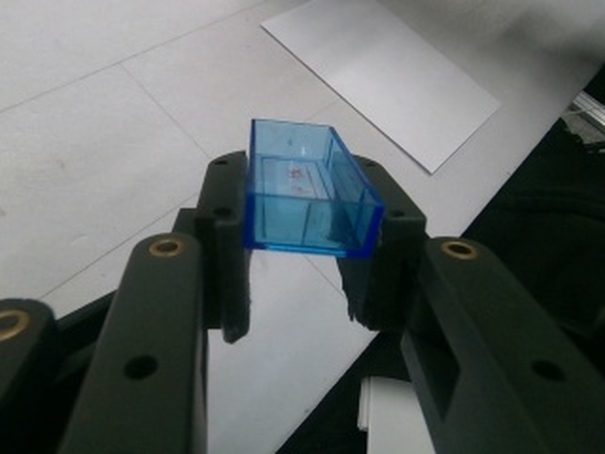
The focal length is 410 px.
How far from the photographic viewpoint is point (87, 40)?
22.2 centimetres

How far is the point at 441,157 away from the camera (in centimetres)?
26.5

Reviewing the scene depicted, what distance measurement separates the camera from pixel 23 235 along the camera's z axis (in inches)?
6.47

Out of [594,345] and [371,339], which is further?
[371,339]

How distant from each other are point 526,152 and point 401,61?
0.106 meters

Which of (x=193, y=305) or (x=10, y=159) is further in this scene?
(x=10, y=159)

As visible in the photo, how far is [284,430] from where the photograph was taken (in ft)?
0.541

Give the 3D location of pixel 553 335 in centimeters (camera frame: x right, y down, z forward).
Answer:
(3.7, 1.6, 6.4)

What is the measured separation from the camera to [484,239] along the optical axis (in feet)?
0.864

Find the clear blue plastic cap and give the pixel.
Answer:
[307, 190]

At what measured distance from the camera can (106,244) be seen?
0.174 meters

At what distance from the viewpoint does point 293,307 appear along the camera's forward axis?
190 mm

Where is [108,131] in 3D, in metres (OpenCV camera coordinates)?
(-0.099, -0.049, 0.200)

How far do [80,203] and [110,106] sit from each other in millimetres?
60

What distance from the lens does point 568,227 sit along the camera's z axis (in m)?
0.263

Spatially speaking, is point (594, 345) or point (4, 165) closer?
point (594, 345)

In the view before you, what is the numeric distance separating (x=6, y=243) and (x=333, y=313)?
147mm

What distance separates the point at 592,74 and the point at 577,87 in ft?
0.110
